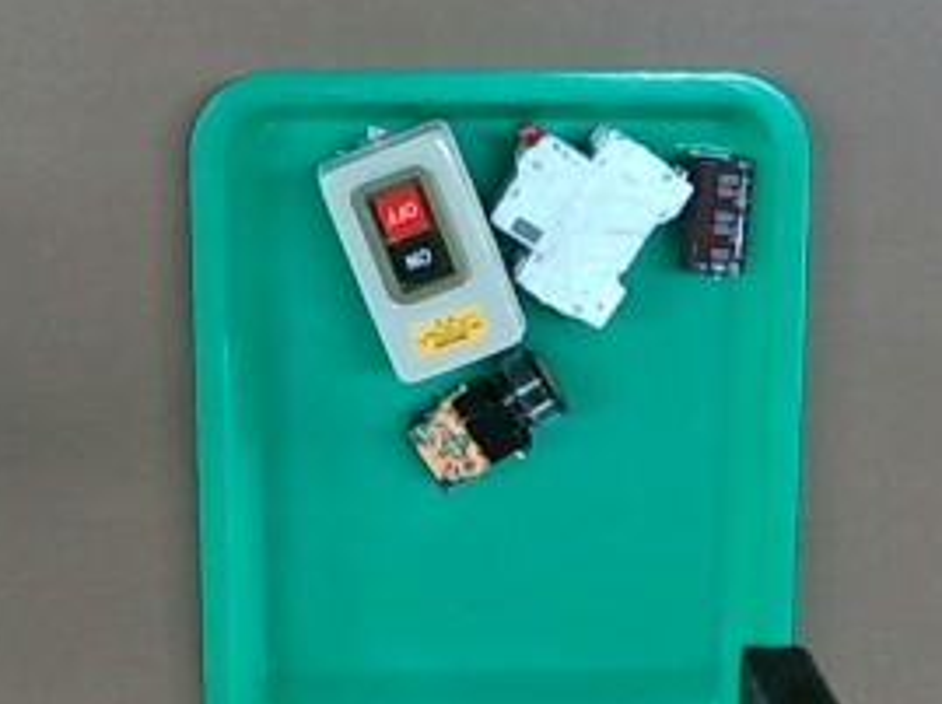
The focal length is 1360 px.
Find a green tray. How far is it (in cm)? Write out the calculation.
Location: (527, 632)
Endpoints: (197, 434), (796, 434)
Size in the image = 796 - 197 = 599 px
True size ≈ 26.7 cm
Depth = focal length * true size / size in the image = 1360 * 26.7 / 599 = 60.6 cm
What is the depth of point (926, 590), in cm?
63.5
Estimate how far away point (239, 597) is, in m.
0.613
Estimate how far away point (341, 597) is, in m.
0.629
